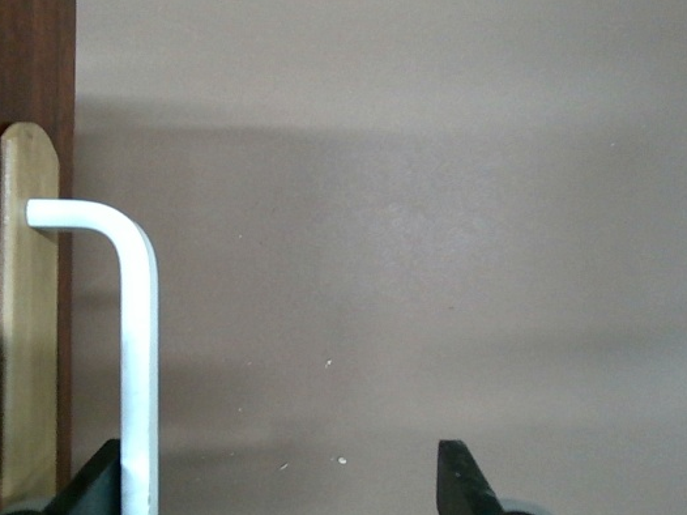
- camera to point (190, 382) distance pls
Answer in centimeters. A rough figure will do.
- Estimated at 27 cm.
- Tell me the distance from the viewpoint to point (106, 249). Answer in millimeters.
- Looks like 275 mm.
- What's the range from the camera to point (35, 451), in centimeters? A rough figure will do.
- Maybe 13 cm.
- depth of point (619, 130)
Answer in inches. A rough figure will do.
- It's about 12 in away.
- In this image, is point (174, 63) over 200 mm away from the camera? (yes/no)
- yes
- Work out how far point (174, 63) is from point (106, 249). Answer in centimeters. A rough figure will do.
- It comes to 11 cm.
